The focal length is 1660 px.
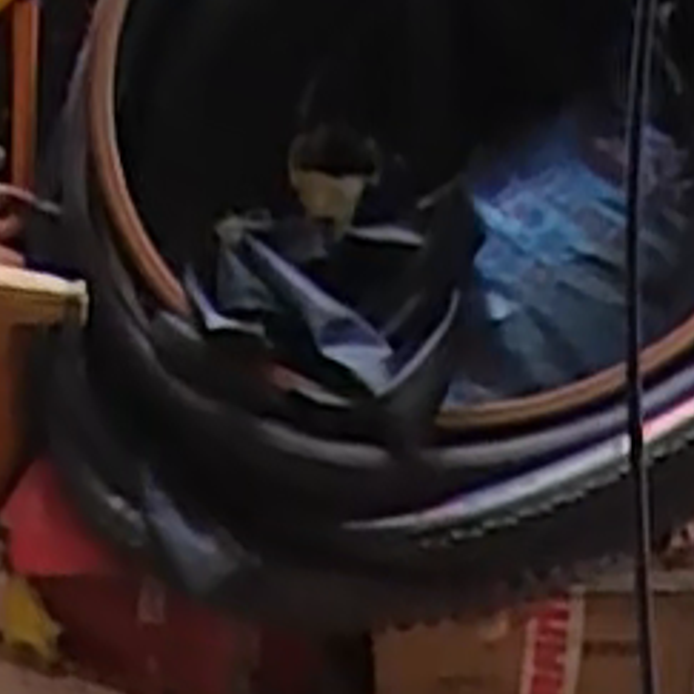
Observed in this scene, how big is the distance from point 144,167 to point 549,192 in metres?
0.63

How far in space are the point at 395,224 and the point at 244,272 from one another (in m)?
0.14

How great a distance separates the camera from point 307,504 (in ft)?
4.38

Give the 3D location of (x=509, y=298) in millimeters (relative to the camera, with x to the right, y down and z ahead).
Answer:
(136, -40, 1385)

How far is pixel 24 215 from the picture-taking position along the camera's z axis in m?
1.51

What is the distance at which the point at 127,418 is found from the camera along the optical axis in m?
1.43

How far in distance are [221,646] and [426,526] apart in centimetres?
26.5

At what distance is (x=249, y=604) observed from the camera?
1.37 metres

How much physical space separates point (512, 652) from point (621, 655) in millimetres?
91

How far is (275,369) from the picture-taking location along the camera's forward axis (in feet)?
4.44

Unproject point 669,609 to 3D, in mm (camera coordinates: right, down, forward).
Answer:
(271, 221, 1375)

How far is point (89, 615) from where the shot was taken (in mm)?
1520

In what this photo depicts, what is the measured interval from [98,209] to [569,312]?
428 mm

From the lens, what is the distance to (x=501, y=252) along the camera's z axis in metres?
1.41

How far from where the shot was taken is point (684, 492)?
1291mm

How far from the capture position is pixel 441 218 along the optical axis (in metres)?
1.42

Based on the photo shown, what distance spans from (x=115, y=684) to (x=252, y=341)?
0.40m

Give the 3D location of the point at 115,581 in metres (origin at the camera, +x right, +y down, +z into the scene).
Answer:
(-0.200, 0.204, 1.454)
